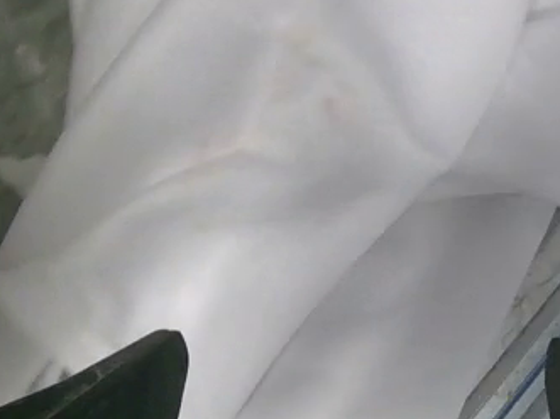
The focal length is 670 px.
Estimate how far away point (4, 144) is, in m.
0.23
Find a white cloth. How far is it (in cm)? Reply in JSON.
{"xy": [354, 65], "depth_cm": 20.9}
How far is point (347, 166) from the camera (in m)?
0.22
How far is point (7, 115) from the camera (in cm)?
22.5
